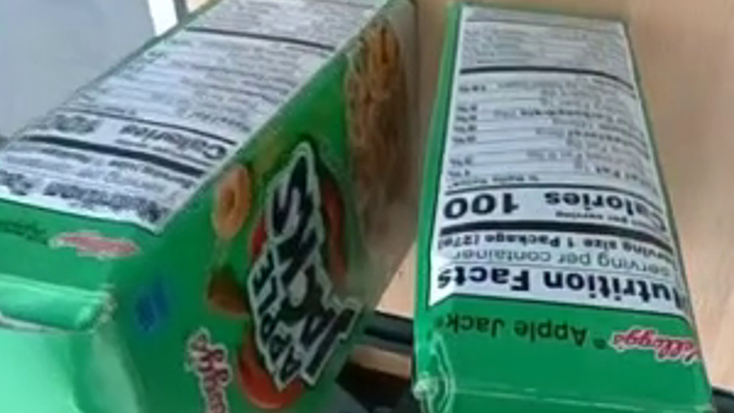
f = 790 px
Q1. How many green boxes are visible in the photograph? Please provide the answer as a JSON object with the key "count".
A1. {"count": 2}

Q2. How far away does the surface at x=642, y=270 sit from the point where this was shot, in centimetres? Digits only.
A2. 10.0

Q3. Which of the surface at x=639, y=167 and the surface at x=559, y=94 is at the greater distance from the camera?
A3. surface at x=559, y=94

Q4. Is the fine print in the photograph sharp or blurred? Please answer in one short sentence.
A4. The fine print is blurred.

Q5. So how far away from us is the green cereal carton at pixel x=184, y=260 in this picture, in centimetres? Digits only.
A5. 11.9

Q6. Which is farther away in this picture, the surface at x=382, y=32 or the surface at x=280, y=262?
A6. surface at x=382, y=32

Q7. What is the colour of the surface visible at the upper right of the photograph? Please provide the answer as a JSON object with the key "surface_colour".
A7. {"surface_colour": "light brown"}

